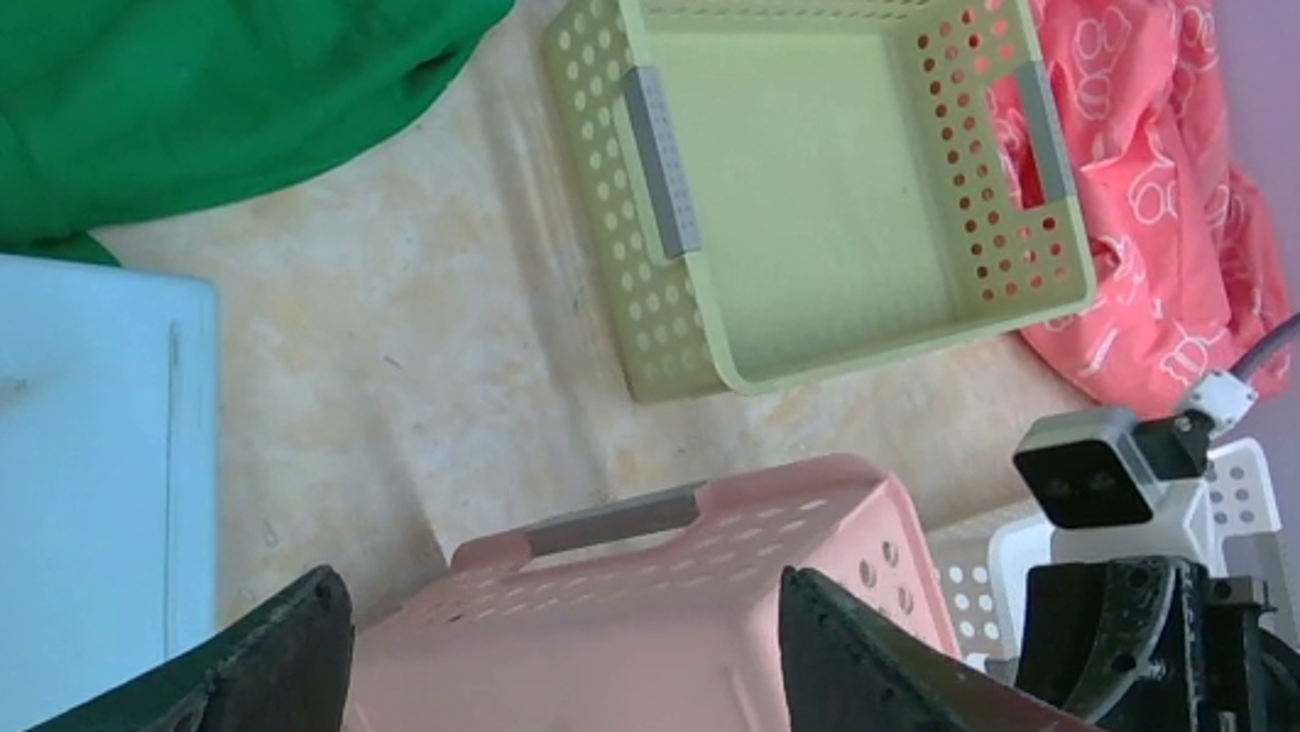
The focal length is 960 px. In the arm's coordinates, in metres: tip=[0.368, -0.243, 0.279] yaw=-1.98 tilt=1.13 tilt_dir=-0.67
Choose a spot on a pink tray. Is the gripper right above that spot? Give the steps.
Pink tray: at (566, 716)
Going straight down, the gripper lands at: (259, 633)
Gap right in the image ≈ 0.060 m
Gap up in the image ≈ -0.026 m
Image right, in the arm's axes = (cos(yaw), sin(yaw)) = (cos(-1.98), sin(-1.98)) = (-0.398, -0.917)
Image up, in the arm's axes = (-sin(yaw), cos(yaw)) = (0.917, -0.398)
Move = gap right × image right + gap up × image up = 0.060 × (-0.398, -0.917) + (-0.026) × (0.917, -0.398) = (-0.048, -0.045) m
Goal = tip + move = (0.368, -0.243) + (-0.048, -0.045) = (0.320, -0.288) m
Length of the move = √((-0.048)² + (-0.045)²) = 0.066 m
Lined up (within 0.02 m)? 0.066 ≥ 0.02, so no
